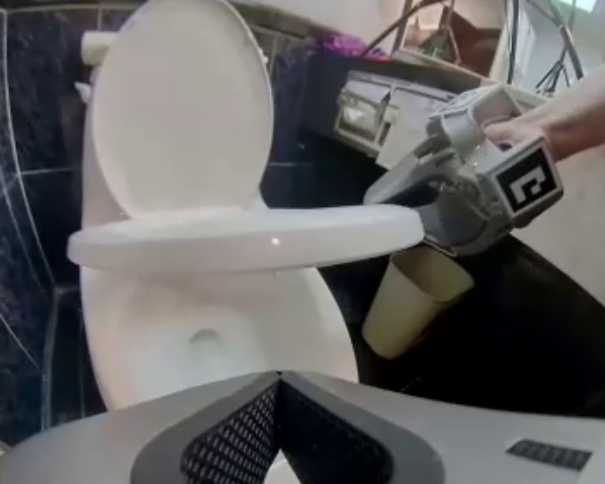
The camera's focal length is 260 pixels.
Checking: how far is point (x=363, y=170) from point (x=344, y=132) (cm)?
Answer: Around 44.8 cm.
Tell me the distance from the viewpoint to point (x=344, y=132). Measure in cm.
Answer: Around 66.5 cm.
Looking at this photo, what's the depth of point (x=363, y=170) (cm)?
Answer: Around 108.8 cm.
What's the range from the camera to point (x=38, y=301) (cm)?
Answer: Around 51.3 cm.
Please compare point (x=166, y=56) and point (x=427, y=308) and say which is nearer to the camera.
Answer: Point (x=166, y=56).
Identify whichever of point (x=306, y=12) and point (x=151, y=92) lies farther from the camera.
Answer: Point (x=306, y=12).
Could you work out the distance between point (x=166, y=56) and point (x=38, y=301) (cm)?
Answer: Around 71.9 cm.
